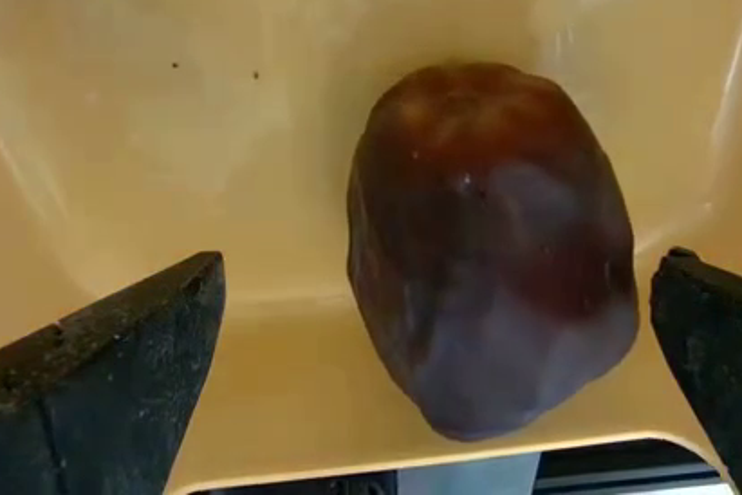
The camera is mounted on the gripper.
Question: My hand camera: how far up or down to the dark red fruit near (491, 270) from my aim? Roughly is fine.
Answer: Just 7 millimetres up.

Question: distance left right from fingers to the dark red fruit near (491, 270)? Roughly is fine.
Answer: 9 millimetres right, roughly.

